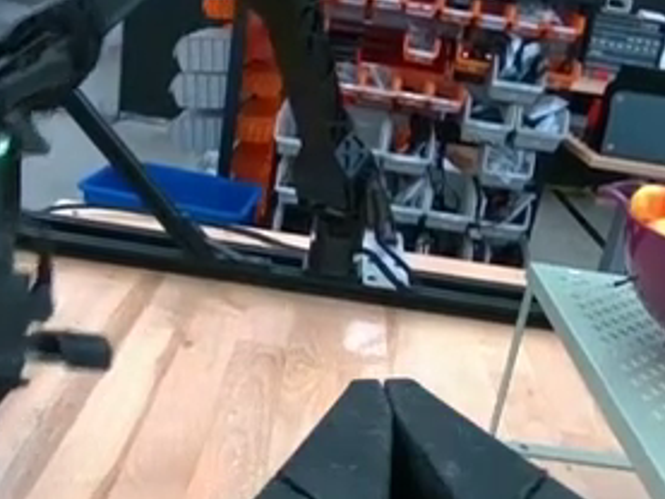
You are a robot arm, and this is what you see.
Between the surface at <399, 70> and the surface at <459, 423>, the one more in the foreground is the surface at <459, 423>.
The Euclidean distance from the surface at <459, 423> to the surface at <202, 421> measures 0.5m.
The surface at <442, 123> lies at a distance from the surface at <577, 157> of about 0.5m.
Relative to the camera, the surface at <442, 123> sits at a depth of 2.6m.
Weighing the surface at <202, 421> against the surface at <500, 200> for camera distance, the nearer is the surface at <202, 421>.
